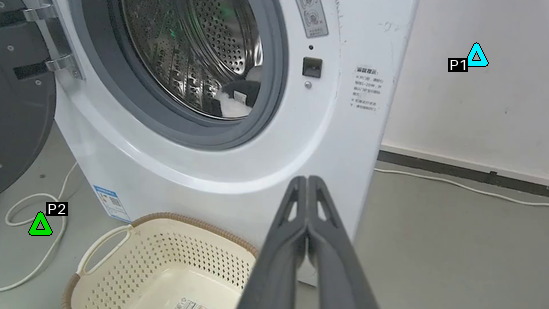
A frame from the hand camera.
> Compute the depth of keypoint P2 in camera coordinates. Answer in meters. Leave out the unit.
0.783
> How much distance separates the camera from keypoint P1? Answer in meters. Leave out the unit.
0.685
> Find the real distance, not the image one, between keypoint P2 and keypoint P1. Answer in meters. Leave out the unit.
1.226
